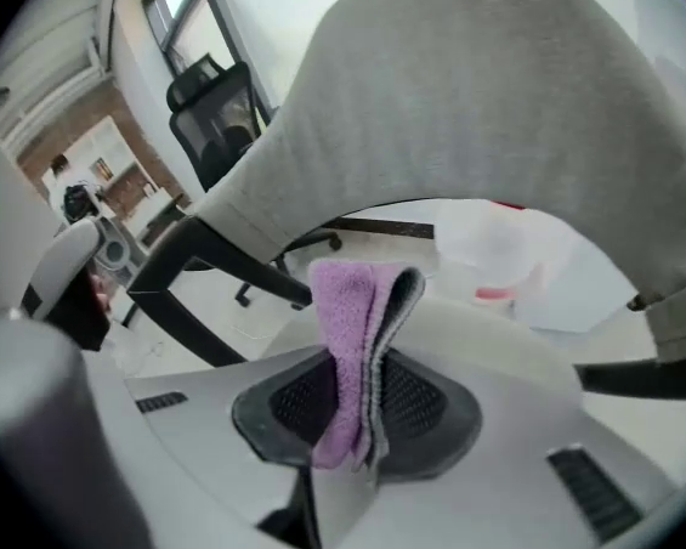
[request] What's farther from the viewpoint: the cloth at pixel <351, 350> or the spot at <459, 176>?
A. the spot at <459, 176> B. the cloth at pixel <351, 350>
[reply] A
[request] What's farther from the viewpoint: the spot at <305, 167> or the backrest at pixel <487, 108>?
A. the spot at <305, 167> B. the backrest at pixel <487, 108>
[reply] A
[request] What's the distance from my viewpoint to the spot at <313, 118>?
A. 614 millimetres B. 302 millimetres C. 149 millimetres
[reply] C
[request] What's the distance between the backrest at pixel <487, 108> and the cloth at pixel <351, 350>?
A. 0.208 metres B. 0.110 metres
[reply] A
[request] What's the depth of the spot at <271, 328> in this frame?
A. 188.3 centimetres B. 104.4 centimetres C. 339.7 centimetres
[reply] B
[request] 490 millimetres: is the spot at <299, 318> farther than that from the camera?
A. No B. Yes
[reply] A
